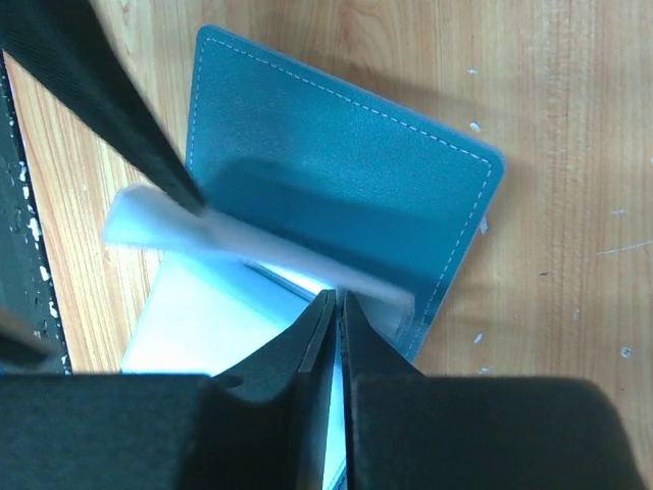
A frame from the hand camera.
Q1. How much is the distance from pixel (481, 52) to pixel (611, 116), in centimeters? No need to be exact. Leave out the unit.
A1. 4

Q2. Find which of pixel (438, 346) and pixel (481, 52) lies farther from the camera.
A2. pixel (438, 346)

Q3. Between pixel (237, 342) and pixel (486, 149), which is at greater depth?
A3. pixel (237, 342)

